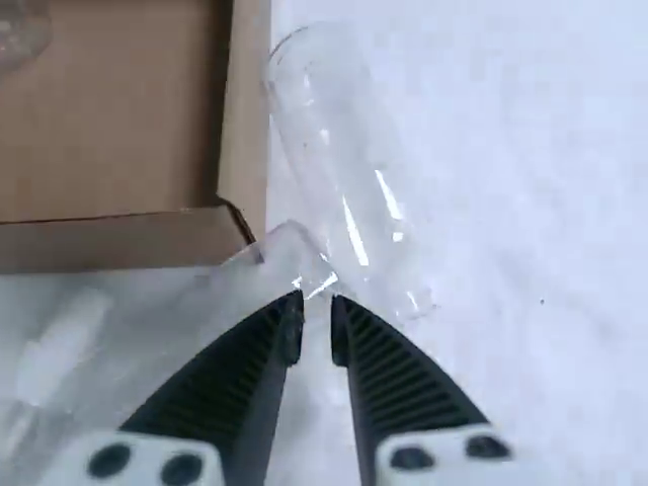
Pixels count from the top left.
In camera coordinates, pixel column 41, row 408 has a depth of 17 centimetres.
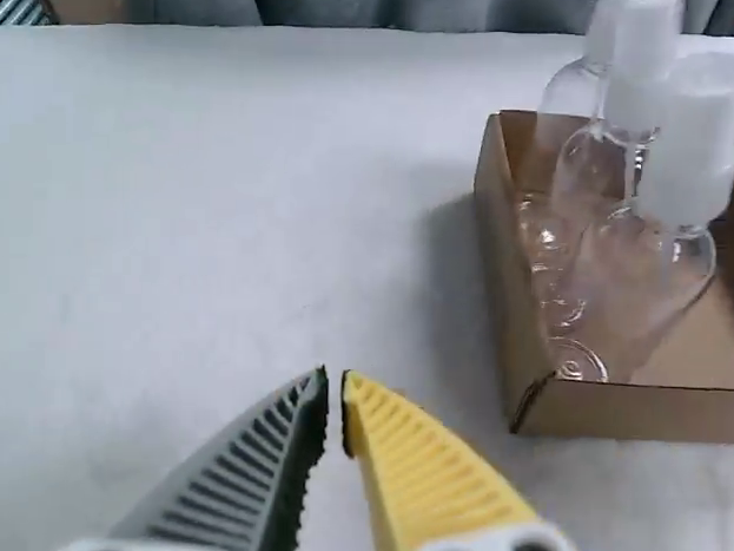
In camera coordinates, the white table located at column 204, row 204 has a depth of 29 centimetres.
